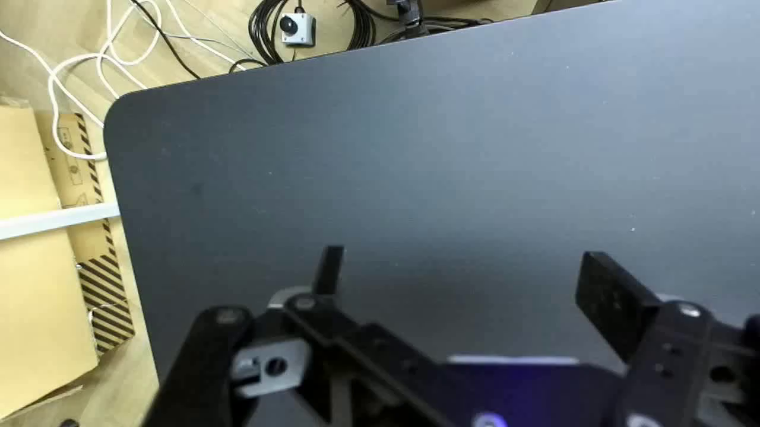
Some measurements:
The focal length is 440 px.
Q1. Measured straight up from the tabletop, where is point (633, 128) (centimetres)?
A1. 0.0

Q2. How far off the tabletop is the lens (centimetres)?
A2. 45.9

